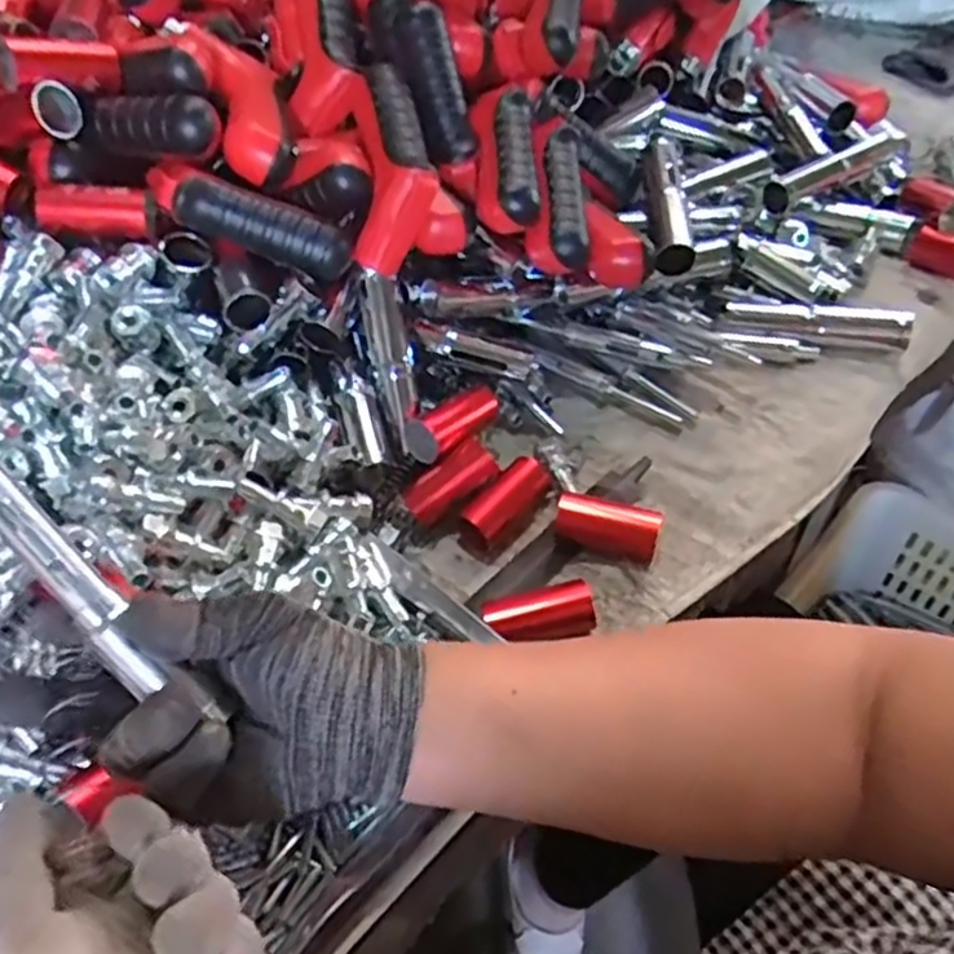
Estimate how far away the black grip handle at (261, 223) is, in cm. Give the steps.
Edge pixels: (175, 192), (351, 261)
Actual span ~ 11.6 cm
Span in pixels = sqrt((351 - 175)**2 + (261 - 192)**2) = 189 px
Focal length ~ 820 px
Distance from the camera = focal length * actual span / span in pixels = 820 * 11.6 / 189 = 50.3 cm
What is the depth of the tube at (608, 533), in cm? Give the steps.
Edge pixels: (555, 515), (658, 540)
Actual span ~ 6.3 cm
Span in pixels = sqrt((658 - 555)**2 + (540 - 515)**2) = 106 px
Distance from the camera = focal length * actual span / span in pixels = 820 * 6.3 / 106 = 48.7 cm
